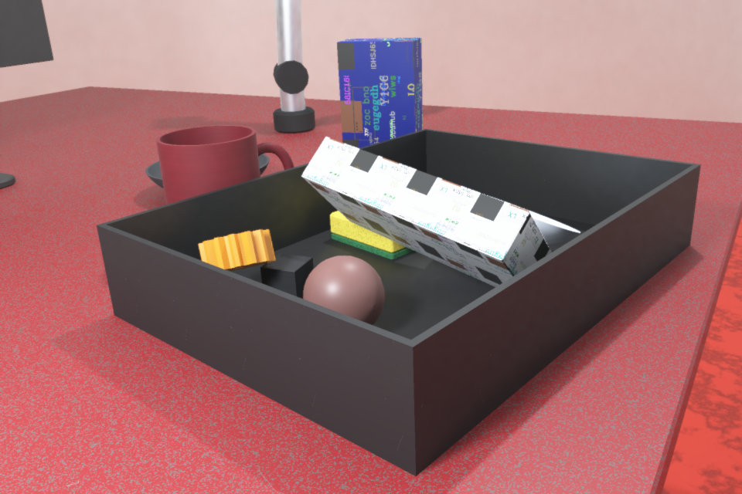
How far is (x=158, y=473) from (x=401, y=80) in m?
0.550

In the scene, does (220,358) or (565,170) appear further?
(565,170)

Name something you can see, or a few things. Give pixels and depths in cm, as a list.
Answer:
- ball (346, 288): 45.6 cm
- gear (239, 250): 50.0 cm

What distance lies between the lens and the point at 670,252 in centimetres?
58.7

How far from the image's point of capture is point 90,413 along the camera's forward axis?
16.43 inches

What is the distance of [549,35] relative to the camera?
3511mm

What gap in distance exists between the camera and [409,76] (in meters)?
0.788

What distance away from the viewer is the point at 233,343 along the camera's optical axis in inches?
17.05

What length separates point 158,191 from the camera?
2.839ft

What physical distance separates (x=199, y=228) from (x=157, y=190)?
12.77 inches

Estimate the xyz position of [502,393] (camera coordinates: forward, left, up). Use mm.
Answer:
(406, -77, -86)

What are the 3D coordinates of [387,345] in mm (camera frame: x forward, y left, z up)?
(336, -8, -48)

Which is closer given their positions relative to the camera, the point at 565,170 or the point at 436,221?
the point at 436,221

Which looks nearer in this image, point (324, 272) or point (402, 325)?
point (324, 272)

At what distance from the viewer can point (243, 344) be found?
425mm

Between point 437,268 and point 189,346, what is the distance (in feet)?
0.728

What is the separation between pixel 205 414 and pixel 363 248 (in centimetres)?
26.4

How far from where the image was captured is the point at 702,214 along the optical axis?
2.296 ft
